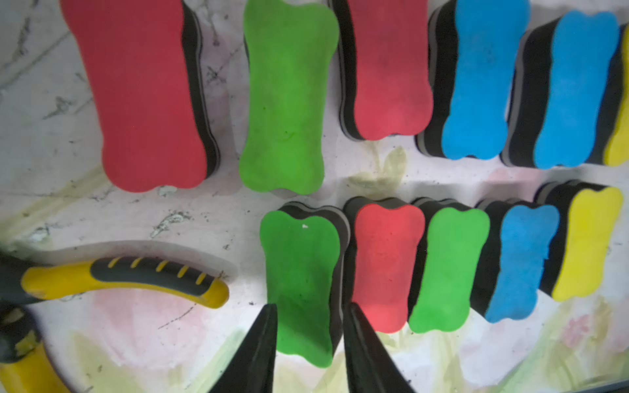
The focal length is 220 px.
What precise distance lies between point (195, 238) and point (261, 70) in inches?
3.30

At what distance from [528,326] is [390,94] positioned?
8.21 inches

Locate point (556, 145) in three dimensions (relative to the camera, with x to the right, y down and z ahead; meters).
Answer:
(0.131, -0.023, 0.117)

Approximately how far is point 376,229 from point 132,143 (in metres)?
0.110

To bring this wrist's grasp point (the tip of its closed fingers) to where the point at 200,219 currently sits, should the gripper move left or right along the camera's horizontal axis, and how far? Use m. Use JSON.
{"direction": "left", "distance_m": 0.057}

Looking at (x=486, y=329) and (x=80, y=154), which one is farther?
(x=486, y=329)

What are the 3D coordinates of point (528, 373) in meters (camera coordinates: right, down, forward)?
(0.182, 0.142, 0.183)

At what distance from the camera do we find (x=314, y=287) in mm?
105

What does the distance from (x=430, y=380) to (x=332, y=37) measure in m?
0.223

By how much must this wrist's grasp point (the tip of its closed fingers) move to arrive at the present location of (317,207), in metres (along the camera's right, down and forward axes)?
(0.004, -0.042, 0.029)

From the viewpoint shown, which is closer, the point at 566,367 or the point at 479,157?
the point at 479,157

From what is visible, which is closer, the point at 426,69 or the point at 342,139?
the point at 426,69

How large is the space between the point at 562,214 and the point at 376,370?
157 millimetres

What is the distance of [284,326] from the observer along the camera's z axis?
106 mm

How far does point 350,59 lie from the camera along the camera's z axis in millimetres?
95

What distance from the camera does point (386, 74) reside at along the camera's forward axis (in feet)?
0.310

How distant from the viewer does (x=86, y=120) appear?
9.6cm

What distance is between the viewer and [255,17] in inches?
3.19

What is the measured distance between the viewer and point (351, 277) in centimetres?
11.8

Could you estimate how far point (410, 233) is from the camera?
0.379 ft

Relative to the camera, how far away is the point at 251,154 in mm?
91

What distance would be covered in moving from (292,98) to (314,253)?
6.4cm

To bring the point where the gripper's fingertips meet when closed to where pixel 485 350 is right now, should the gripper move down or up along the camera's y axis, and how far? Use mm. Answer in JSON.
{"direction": "down", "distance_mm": 64}

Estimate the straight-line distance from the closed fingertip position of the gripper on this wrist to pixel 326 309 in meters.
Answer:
0.013

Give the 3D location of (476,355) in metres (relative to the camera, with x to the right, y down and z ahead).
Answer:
(0.128, 0.118, 0.169)

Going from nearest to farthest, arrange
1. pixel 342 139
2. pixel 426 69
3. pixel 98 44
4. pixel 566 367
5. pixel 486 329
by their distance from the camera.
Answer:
pixel 98 44 → pixel 426 69 → pixel 342 139 → pixel 486 329 → pixel 566 367

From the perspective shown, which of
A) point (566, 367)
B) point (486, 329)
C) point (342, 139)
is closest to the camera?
point (342, 139)
